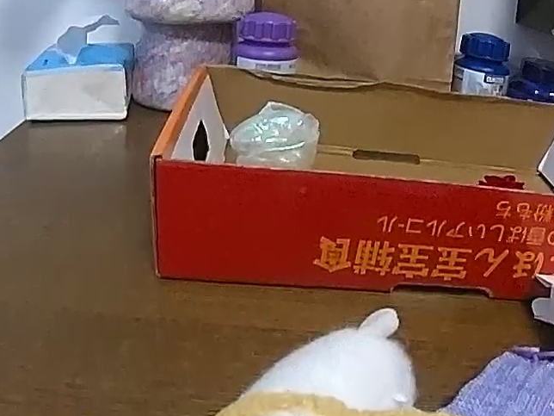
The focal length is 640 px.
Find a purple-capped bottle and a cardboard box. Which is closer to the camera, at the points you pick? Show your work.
Purple-capped bottle: at (265, 42), depth ≈ 57.1 cm
Cardboard box: at (446, 190), depth ≈ 31.9 cm
Comparison: 31.9 < 57.1
Closer: cardboard box
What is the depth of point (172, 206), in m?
0.321
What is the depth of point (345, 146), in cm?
54.0
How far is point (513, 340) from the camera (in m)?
0.325
